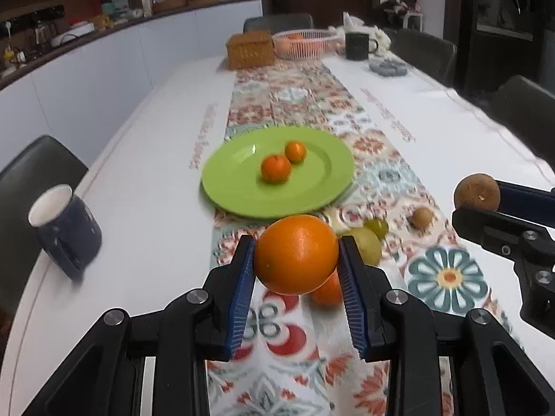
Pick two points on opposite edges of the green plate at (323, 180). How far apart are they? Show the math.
True size ≈ 21.7 cm
Edges: (201, 181), (355, 164)
Apparent size = √((355 - 201)² + (181 - 164)²) = 155 px
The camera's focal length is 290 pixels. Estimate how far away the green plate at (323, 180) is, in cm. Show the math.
Distance from the camera = focal length × true size / apparent size = 290 × 21.7 / 155 = 40.6 cm
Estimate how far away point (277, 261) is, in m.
0.100
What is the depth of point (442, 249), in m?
0.288
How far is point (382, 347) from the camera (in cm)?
6.3
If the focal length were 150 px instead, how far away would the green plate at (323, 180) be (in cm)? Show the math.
Distance from the camera = focal length × true size / apparent size = 150 × 21.7 / 155 = 21.0 cm
